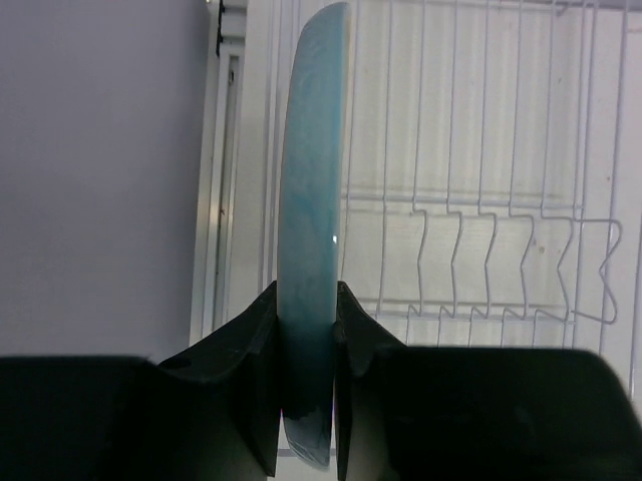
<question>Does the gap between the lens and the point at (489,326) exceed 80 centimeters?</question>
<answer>No</answer>
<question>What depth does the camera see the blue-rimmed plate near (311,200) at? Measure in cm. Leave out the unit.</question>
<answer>10.6</answer>
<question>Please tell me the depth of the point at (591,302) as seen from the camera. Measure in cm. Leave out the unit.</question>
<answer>38.6</answer>
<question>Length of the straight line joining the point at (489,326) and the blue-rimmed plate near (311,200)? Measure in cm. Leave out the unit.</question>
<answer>33.6</answer>
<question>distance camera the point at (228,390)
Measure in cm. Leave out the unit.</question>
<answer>4.5</answer>
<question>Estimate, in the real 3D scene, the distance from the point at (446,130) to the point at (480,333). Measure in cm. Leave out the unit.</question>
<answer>20.0</answer>
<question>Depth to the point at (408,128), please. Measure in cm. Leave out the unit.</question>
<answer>37.1</answer>
